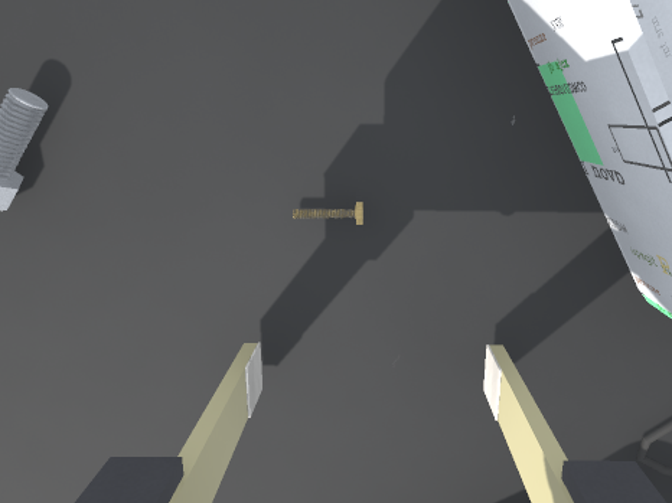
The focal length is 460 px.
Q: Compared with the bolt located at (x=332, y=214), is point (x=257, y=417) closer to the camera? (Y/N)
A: N
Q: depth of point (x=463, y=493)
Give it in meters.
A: Its depth is about 0.173 meters.
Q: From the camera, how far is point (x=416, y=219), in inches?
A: About 5.7 inches from the camera.
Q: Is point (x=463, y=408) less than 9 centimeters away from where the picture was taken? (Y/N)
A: N
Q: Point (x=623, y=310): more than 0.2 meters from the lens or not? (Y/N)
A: N
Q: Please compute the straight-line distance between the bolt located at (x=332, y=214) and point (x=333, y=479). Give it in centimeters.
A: Just about 10.1 centimeters.
